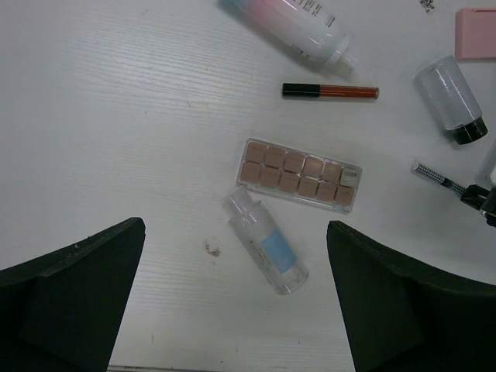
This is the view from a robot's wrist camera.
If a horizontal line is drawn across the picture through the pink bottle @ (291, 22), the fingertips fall below it.
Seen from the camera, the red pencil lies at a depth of 12 inches.
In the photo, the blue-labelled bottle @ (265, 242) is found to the right of the gripper.
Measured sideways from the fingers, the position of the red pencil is 4 inches to the right.
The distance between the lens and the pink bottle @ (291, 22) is 11 inches.
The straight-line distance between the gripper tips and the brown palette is 7 inches.
